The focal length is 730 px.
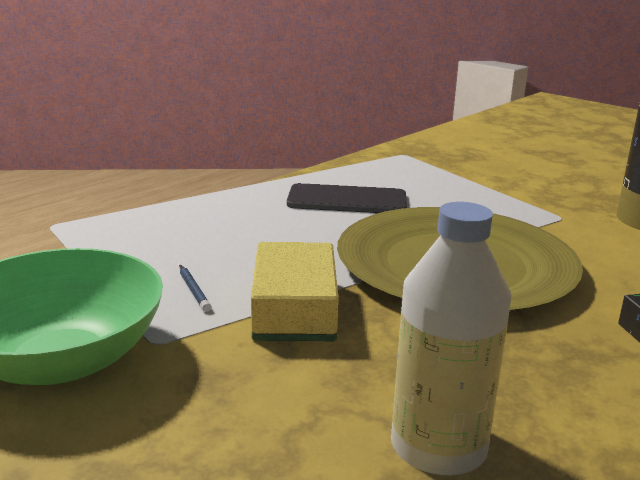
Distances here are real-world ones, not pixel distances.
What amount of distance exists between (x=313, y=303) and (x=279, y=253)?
85 mm

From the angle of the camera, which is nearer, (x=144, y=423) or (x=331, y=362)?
(x=144, y=423)

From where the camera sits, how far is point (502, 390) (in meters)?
0.54

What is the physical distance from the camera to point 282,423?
497 mm

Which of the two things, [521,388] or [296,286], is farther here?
[296,286]

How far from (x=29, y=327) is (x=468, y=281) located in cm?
36.8

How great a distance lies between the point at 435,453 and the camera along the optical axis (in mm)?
449

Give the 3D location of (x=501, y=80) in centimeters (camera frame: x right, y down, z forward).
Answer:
(82.1, -72.1, 329.8)

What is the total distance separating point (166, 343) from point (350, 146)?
3012 mm

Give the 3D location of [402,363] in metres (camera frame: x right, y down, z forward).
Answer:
(0.051, 0.076, 0.447)

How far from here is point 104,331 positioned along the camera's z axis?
589 mm

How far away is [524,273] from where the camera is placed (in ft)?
2.31

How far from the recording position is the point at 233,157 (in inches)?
137.89

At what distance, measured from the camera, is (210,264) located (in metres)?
0.71

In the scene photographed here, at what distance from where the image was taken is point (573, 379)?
0.55 meters

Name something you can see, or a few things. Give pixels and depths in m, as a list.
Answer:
- bowl (72, 312): 0.606 m
- pen (195, 289): 0.650 m

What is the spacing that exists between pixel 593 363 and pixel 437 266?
0.23 m
